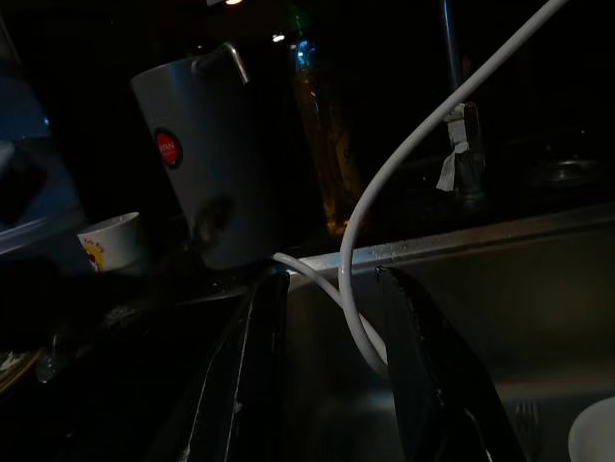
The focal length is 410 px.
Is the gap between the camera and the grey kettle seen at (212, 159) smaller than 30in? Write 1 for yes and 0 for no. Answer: 1
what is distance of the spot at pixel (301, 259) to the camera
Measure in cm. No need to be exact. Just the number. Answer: 50
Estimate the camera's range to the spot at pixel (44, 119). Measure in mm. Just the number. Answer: 575
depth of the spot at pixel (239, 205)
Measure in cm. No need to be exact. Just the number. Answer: 47
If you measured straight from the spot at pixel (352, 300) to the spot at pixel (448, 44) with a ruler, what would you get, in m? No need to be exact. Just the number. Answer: 0.30
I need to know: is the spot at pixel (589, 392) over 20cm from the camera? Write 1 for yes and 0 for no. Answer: 1
